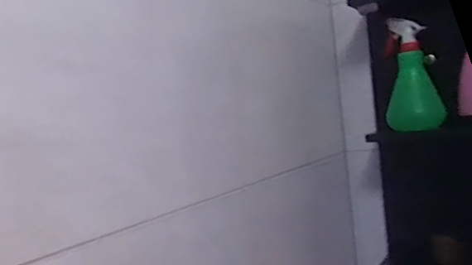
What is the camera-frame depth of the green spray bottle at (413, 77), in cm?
82.8
